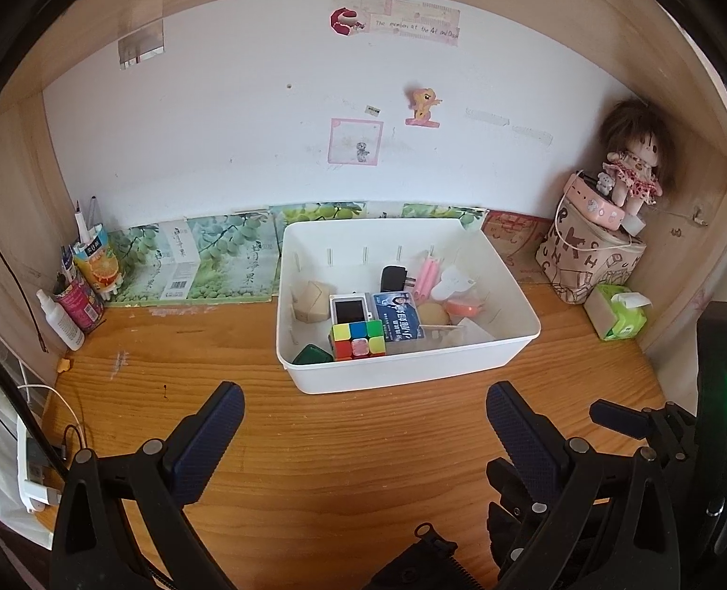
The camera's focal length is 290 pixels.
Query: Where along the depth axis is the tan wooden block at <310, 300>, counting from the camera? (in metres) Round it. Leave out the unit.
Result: 0.40
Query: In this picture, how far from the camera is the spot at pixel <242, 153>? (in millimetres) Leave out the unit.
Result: 355
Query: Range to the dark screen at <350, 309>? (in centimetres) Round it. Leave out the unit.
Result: 38
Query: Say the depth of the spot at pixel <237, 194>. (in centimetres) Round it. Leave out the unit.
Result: 40
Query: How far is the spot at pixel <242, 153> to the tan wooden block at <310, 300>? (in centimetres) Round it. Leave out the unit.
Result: 24
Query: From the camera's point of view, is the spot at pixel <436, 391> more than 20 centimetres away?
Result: yes
